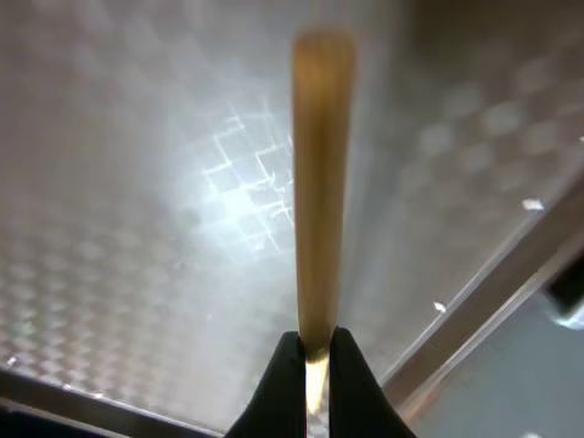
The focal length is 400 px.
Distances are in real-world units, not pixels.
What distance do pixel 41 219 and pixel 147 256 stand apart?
54mm

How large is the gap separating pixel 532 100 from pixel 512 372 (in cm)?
12.2

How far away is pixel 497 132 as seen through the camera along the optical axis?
14.3 centimetres

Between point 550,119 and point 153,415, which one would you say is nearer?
point 550,119

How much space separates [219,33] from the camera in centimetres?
14.1

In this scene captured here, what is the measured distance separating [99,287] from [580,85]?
243mm

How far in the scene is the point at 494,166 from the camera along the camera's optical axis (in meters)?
0.150

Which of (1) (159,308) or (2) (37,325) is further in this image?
(2) (37,325)

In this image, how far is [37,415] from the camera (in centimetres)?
30.5

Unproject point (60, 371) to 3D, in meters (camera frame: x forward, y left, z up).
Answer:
(0.279, 0.157, -0.104)

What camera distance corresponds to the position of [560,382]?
0.485ft

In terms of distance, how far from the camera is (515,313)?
7.19 inches

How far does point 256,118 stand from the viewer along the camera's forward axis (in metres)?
0.156

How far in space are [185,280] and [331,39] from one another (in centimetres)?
14.1

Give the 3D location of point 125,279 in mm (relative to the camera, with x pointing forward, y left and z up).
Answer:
(219, 89, -32)

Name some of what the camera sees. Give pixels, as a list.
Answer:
- chopstick (324, 183)

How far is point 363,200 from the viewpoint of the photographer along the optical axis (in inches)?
6.64

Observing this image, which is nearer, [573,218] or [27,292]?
[573,218]
